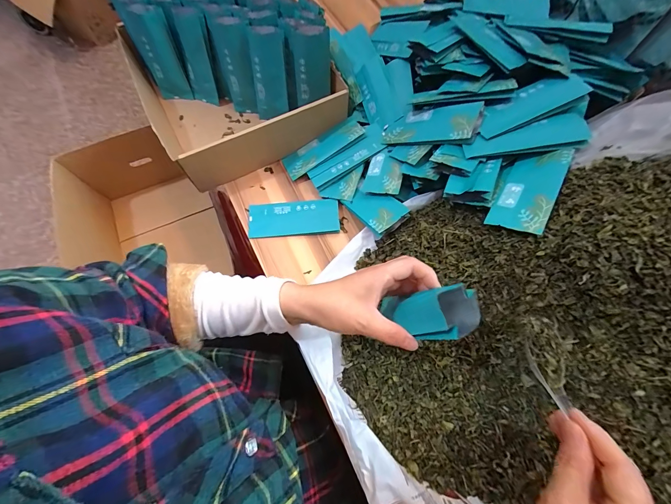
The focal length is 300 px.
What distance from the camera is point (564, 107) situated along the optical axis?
0.366 meters

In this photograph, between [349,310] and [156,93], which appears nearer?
[349,310]

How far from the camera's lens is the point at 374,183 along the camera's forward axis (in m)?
0.446

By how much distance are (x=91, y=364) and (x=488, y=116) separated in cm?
47.2

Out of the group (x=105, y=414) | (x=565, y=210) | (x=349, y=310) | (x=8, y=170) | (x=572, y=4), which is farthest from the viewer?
(x=8, y=170)

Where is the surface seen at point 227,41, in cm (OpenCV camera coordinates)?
(-15.8, -30.9, 44.2)

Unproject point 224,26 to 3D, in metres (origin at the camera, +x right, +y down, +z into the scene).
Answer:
(-0.156, -0.317, 0.424)

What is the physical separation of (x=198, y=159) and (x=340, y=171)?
0.202 metres

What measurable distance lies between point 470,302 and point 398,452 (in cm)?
19.8

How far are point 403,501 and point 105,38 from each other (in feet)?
7.009

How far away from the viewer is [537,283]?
31.0cm

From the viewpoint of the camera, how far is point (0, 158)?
50.89 inches

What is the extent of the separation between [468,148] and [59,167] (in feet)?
2.539

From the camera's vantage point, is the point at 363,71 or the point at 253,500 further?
the point at 363,71

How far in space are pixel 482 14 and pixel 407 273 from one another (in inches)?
19.14

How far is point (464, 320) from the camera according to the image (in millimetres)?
239

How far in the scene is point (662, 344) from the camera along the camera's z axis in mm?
244

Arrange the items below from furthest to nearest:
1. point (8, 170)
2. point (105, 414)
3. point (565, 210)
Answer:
point (8, 170) > point (565, 210) > point (105, 414)

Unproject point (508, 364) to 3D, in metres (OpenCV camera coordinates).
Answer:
(0.183, 0.119, 0.317)

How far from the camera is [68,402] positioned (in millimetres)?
166

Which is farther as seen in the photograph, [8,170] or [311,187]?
[8,170]

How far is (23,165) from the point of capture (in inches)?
51.05

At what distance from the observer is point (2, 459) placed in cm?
11.0
